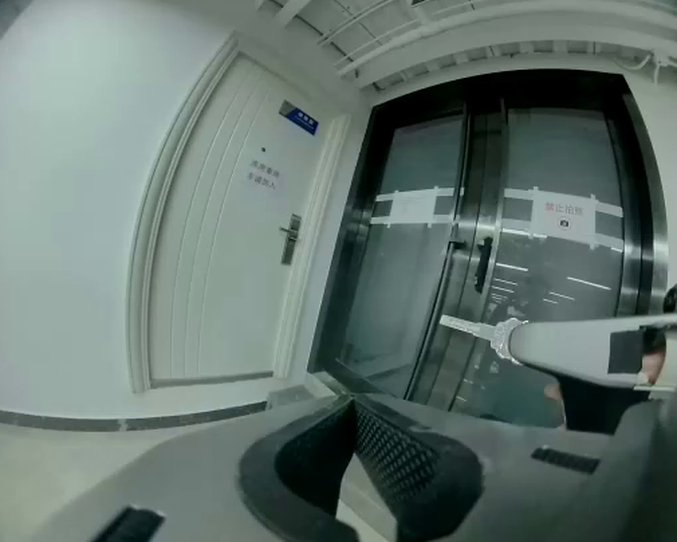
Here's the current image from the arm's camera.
Prompt: 100 inches — is the surface at (365, 290) closer than that to the camera? True or false?
Response: True

Prompt: 30 inches — is the surface at (268, 192) closer than that to the camera? True or false?
Response: False

Prompt: 23 inches — is the surface at (275, 374) closer than that to the camera? True or false?
Response: False

Prompt: 20 inches — is the surface at (245, 310) closer than that to the camera? True or false?
Response: False

Prompt: 10 inches — is the surface at (499, 188) closer than that to the camera? True or false?
Response: False

Prompt: Let me know the depth of the surface at (518, 401).
Response: 23.6 inches from the camera.

Prompt: How far is the surface at (534, 385) from where the picture was taken?
Response: Its depth is about 22.6 inches.

